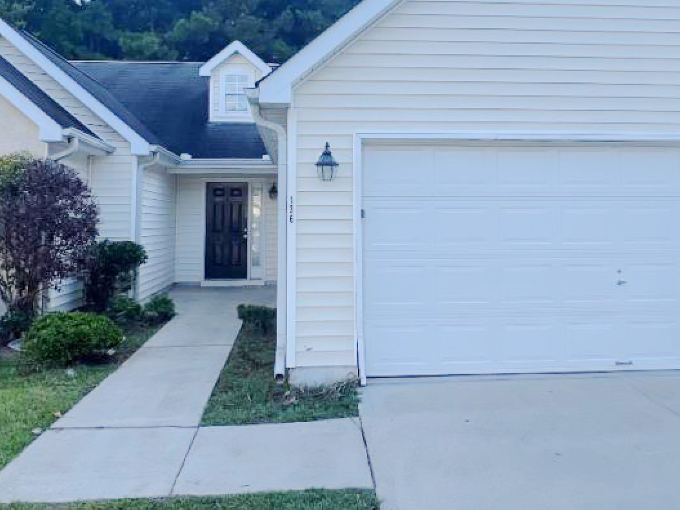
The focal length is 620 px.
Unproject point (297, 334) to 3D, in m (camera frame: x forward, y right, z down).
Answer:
(6.48, -0.44, 0.77)

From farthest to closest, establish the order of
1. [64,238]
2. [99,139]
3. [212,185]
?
[212,185]
[99,139]
[64,238]

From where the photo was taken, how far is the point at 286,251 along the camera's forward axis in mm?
6660

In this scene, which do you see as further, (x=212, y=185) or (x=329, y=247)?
(x=212, y=185)

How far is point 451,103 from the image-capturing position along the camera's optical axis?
6.44 m

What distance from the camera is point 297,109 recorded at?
6.35 m

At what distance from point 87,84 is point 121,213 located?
3264 mm

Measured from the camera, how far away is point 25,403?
6113 millimetres

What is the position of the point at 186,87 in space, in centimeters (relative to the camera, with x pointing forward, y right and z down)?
(1645, -423, -465)

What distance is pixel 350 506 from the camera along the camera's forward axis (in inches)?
157

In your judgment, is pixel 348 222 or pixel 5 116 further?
pixel 5 116

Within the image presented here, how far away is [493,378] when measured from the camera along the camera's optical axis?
677cm

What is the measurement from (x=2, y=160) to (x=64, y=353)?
281 cm

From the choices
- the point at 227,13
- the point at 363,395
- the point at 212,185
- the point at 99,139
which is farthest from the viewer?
the point at 227,13

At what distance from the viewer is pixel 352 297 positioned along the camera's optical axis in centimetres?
648

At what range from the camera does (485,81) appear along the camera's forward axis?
644 centimetres

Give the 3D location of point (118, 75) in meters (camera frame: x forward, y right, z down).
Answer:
(16.70, -6.23, -5.06)

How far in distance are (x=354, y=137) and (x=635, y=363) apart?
3.93 meters

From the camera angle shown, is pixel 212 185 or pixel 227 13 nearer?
pixel 212 185

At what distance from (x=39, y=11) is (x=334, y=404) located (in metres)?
26.6

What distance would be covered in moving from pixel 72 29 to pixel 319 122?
2369 centimetres

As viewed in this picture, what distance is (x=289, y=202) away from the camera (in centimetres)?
638

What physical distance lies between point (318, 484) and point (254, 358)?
3.50m
